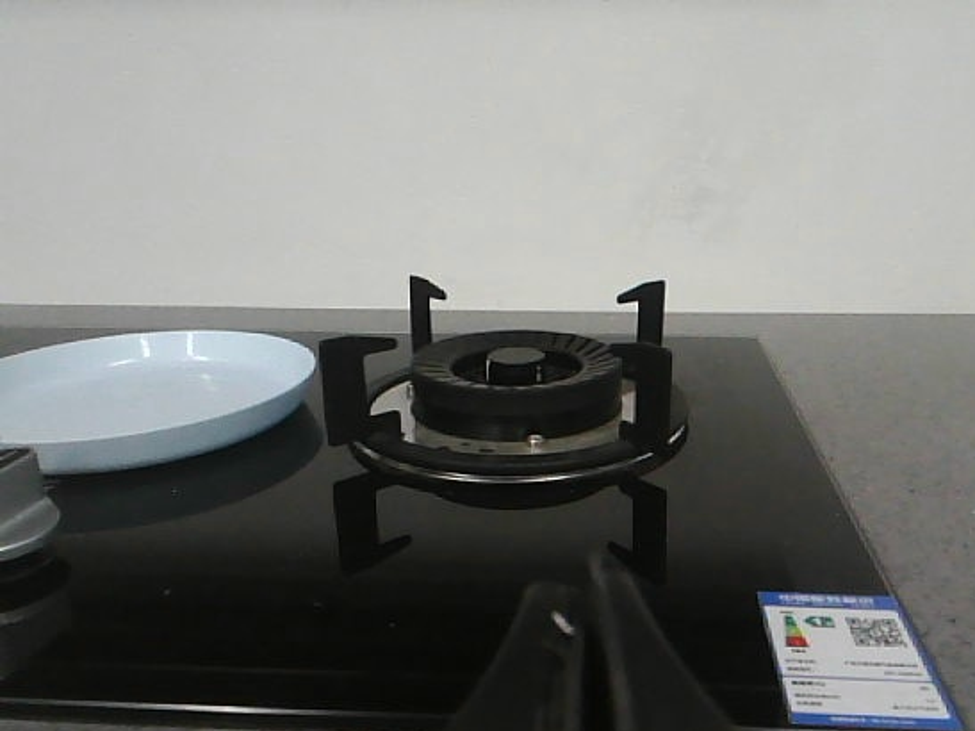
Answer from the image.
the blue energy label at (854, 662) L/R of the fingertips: Right
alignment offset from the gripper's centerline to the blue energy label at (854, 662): Right 3.2 in, down 3.7 in
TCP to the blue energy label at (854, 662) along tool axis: 4.8 in
